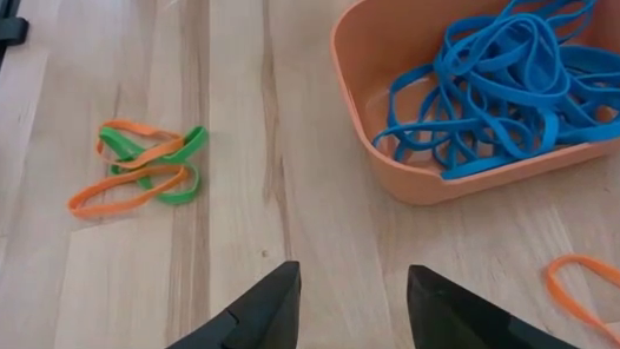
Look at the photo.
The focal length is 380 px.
1. 20 centimetres forward along the gripper axis — would that still leave it short of the orange basket at (x=388, y=28)? True or false?
false
2. What's the left-right separation from the fingertips to the orange basket at (x=388, y=28)?
right 2.5 centimetres
